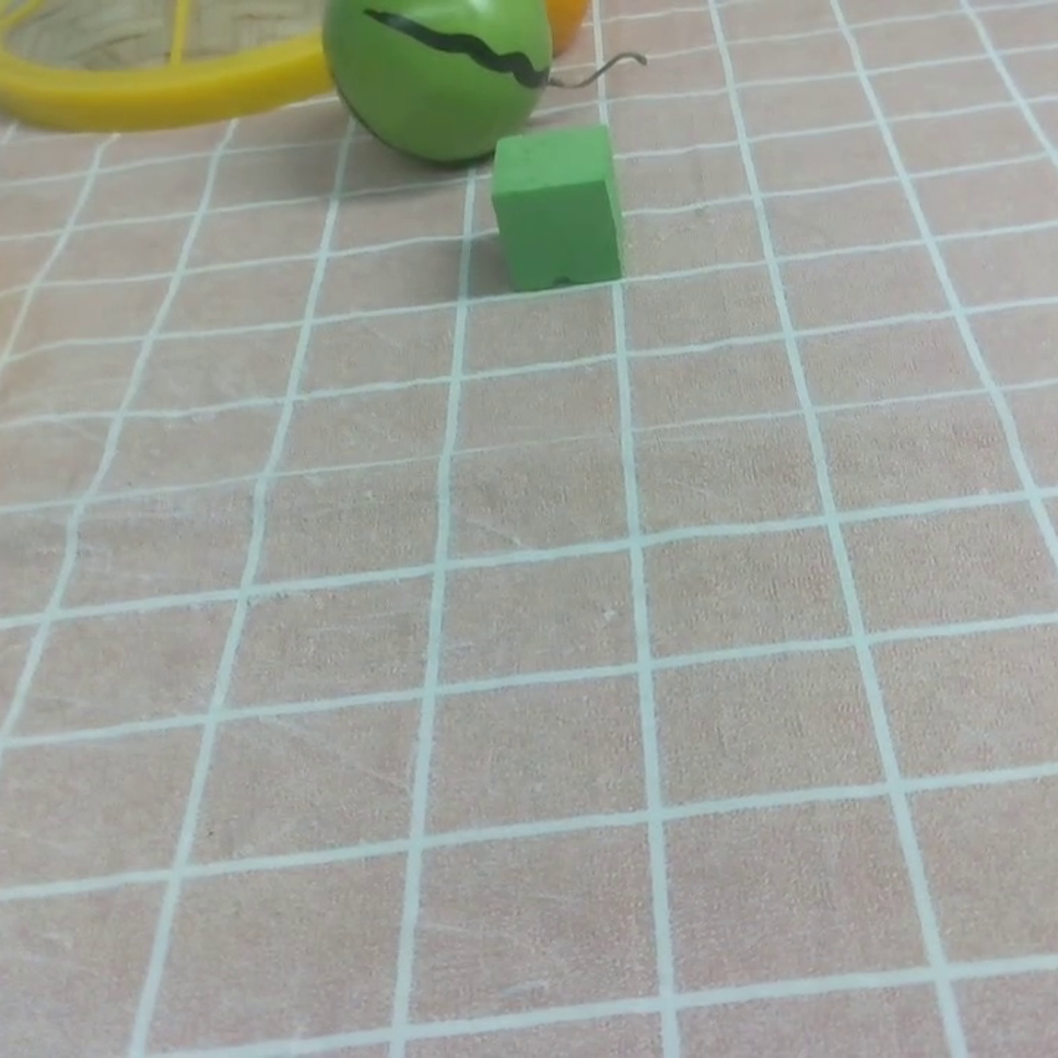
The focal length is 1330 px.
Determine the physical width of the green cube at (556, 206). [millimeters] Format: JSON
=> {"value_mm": 36}
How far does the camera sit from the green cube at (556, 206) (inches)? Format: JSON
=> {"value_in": 15.7}
